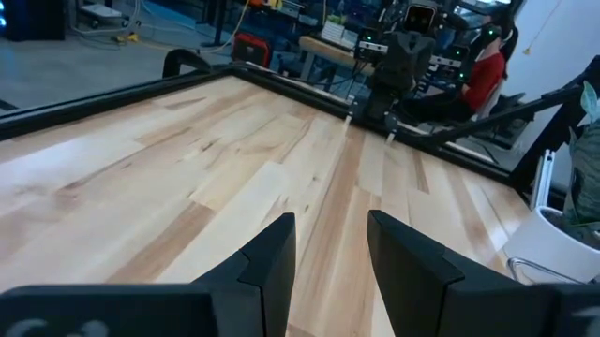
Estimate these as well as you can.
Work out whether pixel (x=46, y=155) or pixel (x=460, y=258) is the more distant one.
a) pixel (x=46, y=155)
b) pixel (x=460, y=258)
a)

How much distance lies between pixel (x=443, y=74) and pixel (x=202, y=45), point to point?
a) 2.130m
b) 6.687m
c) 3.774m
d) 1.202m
c)

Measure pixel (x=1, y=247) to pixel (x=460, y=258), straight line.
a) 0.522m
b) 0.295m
b)

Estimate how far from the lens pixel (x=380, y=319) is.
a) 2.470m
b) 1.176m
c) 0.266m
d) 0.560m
c)

